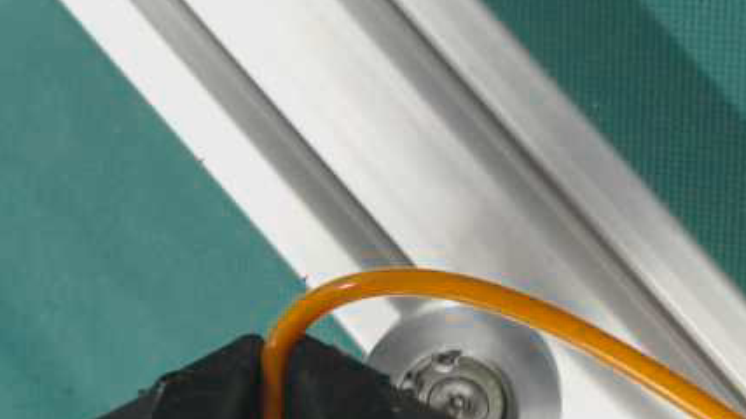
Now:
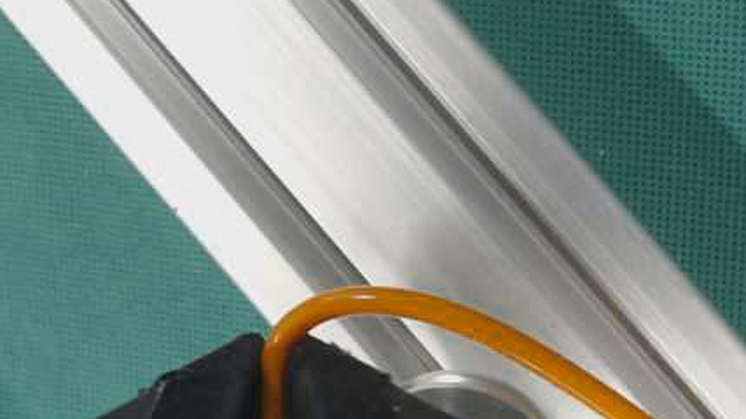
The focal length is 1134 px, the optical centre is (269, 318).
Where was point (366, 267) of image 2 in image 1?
[383, 218]
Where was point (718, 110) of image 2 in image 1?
[715, 70]
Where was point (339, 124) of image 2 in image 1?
[359, 84]
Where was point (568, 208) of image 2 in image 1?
[572, 161]
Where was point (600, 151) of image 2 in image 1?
[603, 109]
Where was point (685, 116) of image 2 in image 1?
[684, 76]
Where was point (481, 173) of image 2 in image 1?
[491, 129]
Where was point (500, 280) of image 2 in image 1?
[508, 228]
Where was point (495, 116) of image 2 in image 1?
[504, 75]
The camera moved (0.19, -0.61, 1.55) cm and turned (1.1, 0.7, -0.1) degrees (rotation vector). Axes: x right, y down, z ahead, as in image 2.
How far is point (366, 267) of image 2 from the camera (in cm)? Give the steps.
Same point in image 1: (383, 218)
Lens distortion: small
Corrected for the turn = (383, 218) rotated by (-1.1, -0.7, 0.1) degrees = (369, 240)
Disparity in y = 240 - 267 = -27 px
Pixels from centre = 240 - 318 = -78 px
Depth = (focal length · move down - pixels from centre · move ahead) / disparity = (1134 · (-0.61) - (-78) · 1.55) / (-27) = (-691.74 - (-120.9)) / (-27) = -570.84 / (-27) = 21.1 cm
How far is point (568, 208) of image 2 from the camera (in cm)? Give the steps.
Same point in image 1: (572, 161)
Lens distortion: small
Corrected for the turn = (572, 161) rotated by (-1.1, -0.7, 0.1) degrees = (557, 184)
Disparity in y = 184 - 208 = -24 px
Pixels from centre = 184 - 318 = -134 px
Depth = (focal length · move down - pixels from centre · move ahead) / disparity = (1134 · (-0.61) - (-134) · 1.55) / (-24) = (-691.74 - (-207.7)) / (-24) = -484.04 / (-24) = 20.2 cm
